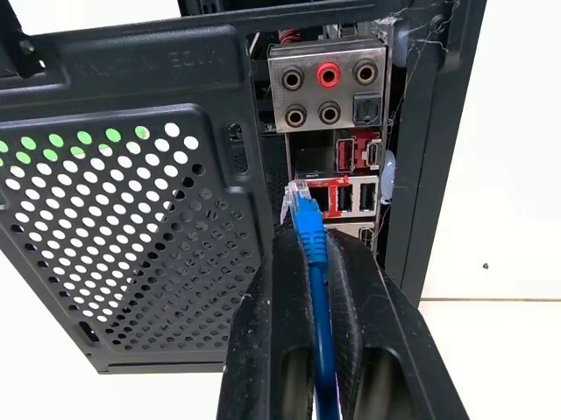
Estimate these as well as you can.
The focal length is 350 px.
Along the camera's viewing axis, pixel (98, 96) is 11.0 cm out.
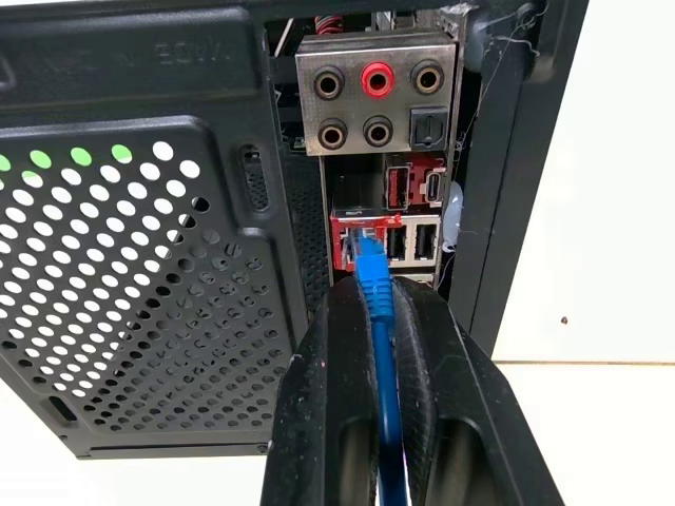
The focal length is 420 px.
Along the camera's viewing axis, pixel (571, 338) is 24.2 cm out.
